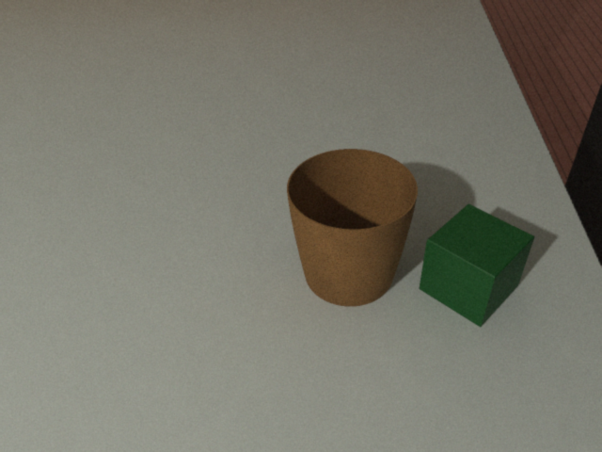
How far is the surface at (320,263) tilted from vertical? 7 degrees.
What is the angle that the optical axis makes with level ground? 42 degrees.
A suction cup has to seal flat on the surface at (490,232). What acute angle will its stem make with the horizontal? 90 degrees.
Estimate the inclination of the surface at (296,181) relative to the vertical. 4 degrees.
